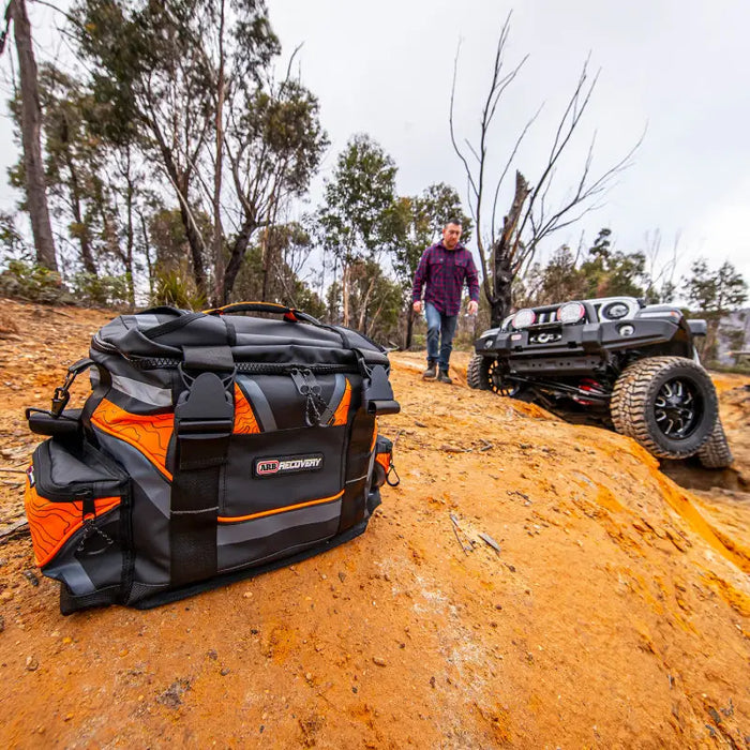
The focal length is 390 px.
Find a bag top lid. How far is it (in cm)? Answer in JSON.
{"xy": [234, 338], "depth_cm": 53.0}
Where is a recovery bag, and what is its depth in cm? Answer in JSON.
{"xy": [206, 453], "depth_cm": 48.6}
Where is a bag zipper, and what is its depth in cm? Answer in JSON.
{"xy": [239, 365], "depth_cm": 52.7}
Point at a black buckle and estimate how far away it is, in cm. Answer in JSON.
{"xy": [205, 407], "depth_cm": 47.1}
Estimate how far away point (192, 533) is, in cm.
49.3
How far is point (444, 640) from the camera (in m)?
0.532
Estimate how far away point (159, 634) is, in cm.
46.3
